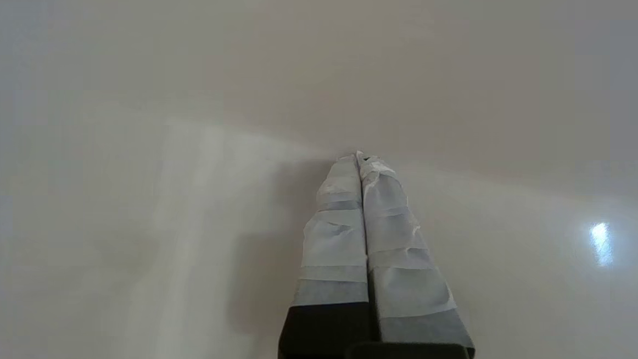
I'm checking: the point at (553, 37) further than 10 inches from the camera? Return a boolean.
false
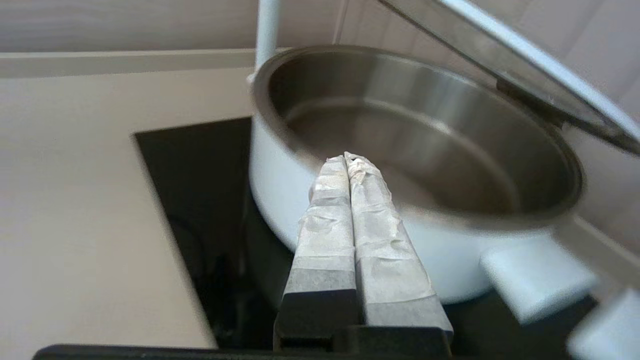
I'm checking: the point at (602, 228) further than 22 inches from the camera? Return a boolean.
false
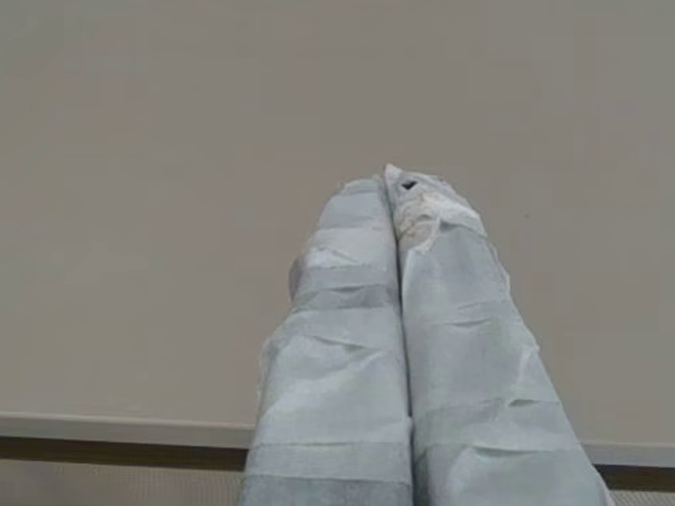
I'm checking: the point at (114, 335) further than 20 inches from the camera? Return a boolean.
false
